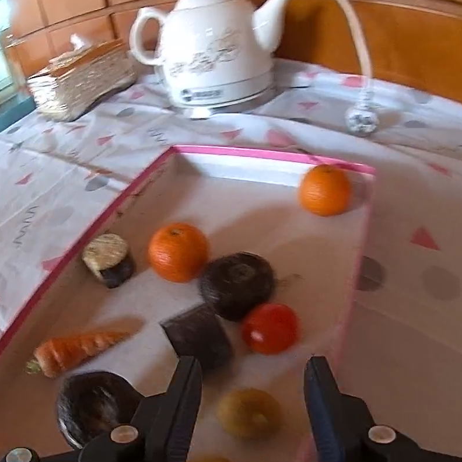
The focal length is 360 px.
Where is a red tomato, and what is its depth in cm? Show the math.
Pixel: (270, 328)
Endpoints: (241, 329), (298, 329)
Apparent size = 298 - 241 = 57 px
Physical size ~ 3.0 cm
Distance from the camera = focal length * physical size / apparent size = 360 * 3.0 / 57 = 18.9 cm
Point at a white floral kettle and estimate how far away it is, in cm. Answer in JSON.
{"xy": [219, 44], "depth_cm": 36.4}
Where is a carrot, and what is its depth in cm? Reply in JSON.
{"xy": [60, 354], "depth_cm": 18.7}
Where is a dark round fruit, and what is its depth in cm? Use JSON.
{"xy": [95, 402], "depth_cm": 15.4}
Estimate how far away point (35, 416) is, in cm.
17.7
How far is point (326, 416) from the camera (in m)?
0.086
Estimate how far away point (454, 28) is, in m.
0.308
